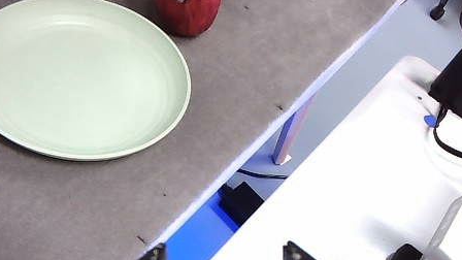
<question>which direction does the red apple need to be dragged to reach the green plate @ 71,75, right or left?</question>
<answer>left</answer>
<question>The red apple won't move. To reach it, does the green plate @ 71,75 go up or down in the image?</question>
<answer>up</answer>
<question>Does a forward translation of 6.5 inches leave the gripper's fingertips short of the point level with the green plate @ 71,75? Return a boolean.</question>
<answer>true</answer>
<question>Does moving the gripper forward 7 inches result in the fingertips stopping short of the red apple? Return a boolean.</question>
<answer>true</answer>
